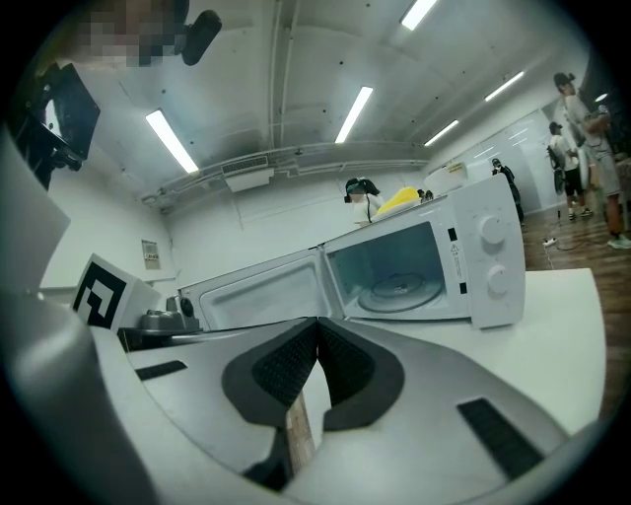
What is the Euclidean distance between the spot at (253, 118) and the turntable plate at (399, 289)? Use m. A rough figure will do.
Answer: ~3.0 metres
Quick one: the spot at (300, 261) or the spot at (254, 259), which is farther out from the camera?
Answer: the spot at (254, 259)
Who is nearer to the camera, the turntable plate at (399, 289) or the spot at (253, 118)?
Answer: the turntable plate at (399, 289)
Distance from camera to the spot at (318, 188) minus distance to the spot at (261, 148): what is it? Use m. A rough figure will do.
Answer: ~0.9 metres
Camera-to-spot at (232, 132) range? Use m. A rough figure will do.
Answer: ~2.0 metres
